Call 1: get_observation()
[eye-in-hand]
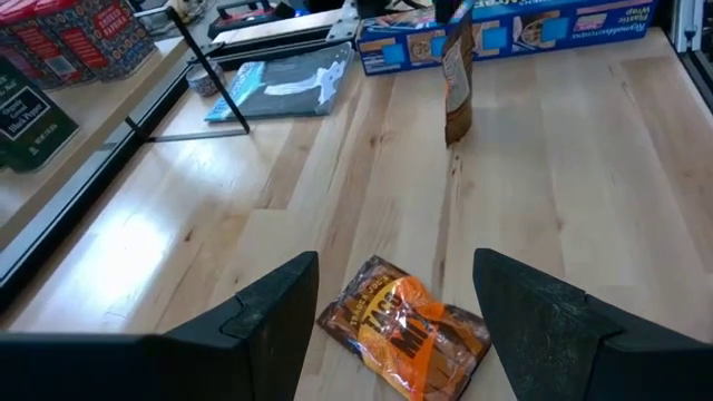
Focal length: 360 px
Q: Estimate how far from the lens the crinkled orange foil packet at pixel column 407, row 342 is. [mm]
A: 257
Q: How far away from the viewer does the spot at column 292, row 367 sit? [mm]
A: 81
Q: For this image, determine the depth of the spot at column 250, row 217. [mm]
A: 408
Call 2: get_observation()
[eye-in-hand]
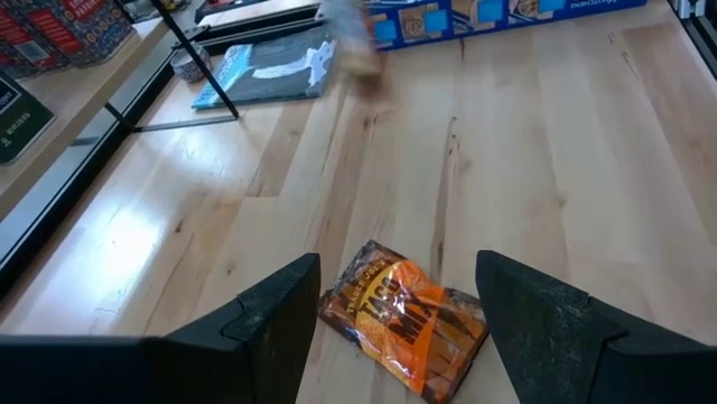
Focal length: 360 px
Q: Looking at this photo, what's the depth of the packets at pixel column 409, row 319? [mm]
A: 253
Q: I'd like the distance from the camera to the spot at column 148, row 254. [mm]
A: 392
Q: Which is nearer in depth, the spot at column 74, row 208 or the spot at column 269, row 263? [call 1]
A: spot at column 269, row 263
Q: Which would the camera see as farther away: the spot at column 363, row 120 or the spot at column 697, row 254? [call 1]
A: spot at column 363, row 120
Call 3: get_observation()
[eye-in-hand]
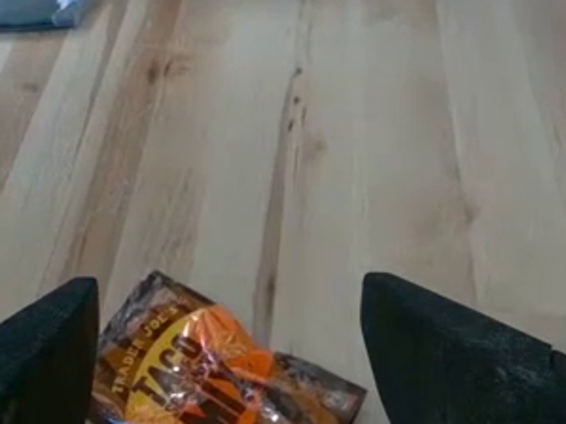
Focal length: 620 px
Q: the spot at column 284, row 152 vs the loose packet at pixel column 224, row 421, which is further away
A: spot at column 284, row 152
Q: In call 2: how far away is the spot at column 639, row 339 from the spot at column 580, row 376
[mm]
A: 12
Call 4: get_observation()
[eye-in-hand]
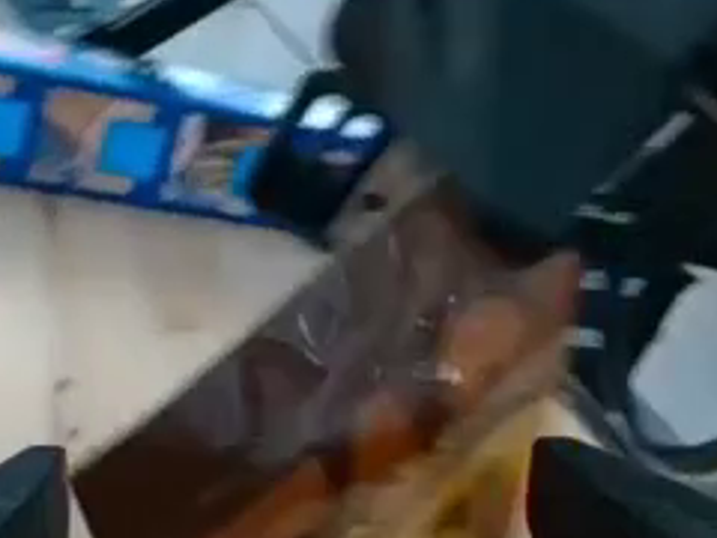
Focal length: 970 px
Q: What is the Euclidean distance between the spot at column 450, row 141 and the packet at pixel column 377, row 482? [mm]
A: 42
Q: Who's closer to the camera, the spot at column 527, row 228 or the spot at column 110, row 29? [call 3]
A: spot at column 527, row 228
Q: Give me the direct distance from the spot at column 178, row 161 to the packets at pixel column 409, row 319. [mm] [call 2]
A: 385
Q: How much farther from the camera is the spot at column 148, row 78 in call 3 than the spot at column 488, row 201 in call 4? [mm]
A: 294
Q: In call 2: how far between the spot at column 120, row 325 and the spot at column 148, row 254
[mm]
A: 79
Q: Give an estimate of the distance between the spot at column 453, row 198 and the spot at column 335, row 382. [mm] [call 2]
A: 180
